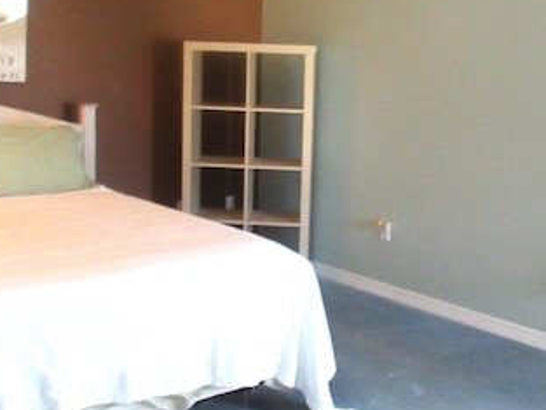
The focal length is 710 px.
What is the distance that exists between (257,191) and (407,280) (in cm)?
132

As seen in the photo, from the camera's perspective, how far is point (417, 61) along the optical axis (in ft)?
12.3

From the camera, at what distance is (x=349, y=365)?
306 cm

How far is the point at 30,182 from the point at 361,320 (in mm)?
1755

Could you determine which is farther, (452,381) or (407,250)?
(407,250)

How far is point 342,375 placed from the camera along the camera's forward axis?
116 inches

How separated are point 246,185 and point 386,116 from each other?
3.00 ft

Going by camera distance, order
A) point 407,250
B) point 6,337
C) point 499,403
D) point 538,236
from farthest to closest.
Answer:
point 407,250 → point 538,236 → point 499,403 → point 6,337

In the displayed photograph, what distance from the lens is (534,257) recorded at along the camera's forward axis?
333 centimetres

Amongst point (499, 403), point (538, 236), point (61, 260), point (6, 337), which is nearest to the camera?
point (6, 337)

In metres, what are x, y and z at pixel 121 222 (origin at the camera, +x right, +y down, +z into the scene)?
(-0.59, 0.07, 2.80)

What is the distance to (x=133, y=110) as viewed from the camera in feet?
13.9

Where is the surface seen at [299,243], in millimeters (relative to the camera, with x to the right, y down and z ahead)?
(163, 231, 4314)

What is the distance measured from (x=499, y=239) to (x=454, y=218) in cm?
28

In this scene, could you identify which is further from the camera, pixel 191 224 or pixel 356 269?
pixel 356 269

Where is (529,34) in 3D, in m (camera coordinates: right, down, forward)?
(1.21, -0.81, 3.23)

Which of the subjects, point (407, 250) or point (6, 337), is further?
point (407, 250)

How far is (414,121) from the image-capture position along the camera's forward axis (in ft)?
12.4

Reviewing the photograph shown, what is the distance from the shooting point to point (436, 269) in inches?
148

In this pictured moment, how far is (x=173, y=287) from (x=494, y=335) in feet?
6.38

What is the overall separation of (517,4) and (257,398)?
7.07ft

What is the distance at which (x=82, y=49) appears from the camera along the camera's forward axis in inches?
155

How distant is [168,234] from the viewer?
2599 mm
